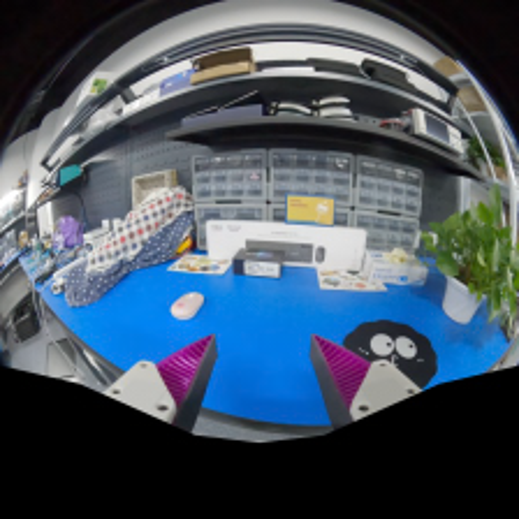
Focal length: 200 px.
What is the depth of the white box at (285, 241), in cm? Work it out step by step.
True span ≈ 12.9 cm
Edges: (284, 262), (287, 223)
Apparent span = √((287 - 284)² + (262 - 223)²) = 39 px
Distance = focal length × true span / apparent span = 200 × 12.9 / 39 = 66.2 cm
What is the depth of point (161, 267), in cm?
66.1
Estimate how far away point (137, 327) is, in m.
0.363
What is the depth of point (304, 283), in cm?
56.2
